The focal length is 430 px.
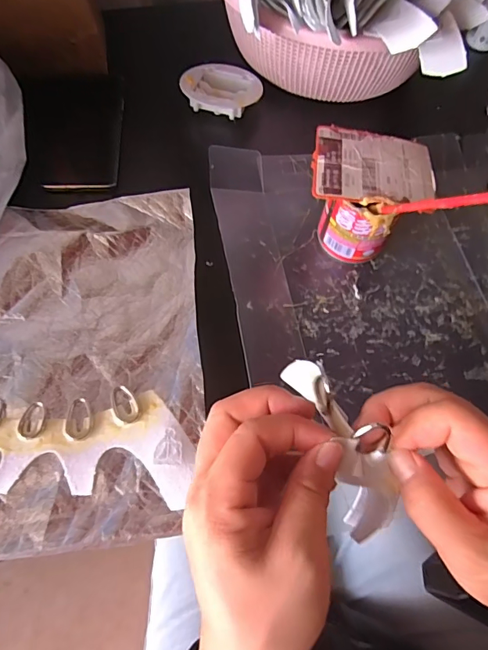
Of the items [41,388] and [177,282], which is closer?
[41,388]

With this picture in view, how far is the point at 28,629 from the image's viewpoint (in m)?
0.864

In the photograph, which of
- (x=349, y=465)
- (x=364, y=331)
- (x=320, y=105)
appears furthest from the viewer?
(x=320, y=105)

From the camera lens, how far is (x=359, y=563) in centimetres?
44.5

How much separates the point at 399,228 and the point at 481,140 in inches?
5.84

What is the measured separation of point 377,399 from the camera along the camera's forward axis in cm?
21.7

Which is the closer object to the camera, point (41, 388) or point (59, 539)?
point (59, 539)

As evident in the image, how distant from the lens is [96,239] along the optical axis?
15.69 inches

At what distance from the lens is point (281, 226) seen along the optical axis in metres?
0.420

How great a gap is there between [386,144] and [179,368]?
26.0cm

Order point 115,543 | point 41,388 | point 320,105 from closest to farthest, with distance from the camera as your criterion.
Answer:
1. point 115,543
2. point 41,388
3. point 320,105

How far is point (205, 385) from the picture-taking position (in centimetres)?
34.3

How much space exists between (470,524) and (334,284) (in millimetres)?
243

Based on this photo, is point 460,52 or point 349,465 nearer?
point 349,465

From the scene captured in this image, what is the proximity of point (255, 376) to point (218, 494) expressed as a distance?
0.524ft

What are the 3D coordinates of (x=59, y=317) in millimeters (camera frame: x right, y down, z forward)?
(-157, -7, 370)

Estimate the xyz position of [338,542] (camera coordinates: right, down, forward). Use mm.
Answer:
(101, 233, 465)

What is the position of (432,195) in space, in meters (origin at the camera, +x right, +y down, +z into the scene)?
(0.154, -0.106, 0.356)

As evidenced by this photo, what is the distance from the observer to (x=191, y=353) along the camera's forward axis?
0.357 metres

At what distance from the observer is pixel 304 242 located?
0.414 metres

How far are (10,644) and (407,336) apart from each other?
98.8 centimetres

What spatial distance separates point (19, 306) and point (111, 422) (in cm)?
13.5

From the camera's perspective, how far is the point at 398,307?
1.274 feet
